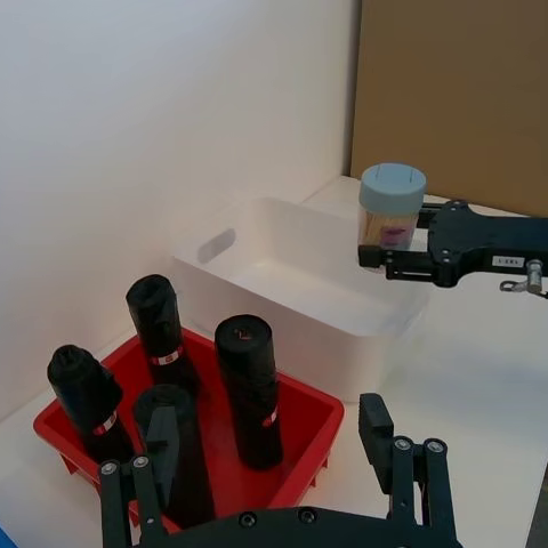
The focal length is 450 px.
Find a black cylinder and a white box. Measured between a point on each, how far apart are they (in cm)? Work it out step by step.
Black cylinder: pixel (243, 337), depth ≈ 36.1 cm
White box: pixel (272, 259), depth ≈ 71.1 cm
Difference in the image plane ≈ 7.9 cm
Depth difference = 71.1 − 36.1 = 35.0 cm
Straight-line distance = √(difference in the image plane² + depth difference²) = √(7.9² + 35.0²) = 35.9 cm
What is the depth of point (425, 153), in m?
0.88
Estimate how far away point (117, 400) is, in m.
0.38
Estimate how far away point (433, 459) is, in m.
0.15
